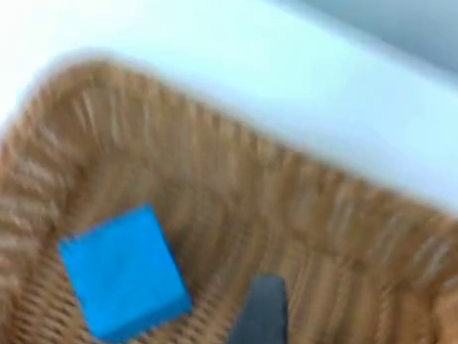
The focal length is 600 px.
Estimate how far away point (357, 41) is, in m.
0.413
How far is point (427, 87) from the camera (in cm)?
40.4
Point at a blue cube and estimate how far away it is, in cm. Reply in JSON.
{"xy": [129, 289], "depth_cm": 29.4}
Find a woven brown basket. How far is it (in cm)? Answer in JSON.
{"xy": [394, 280], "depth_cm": 35.4}
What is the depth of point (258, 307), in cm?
10.1
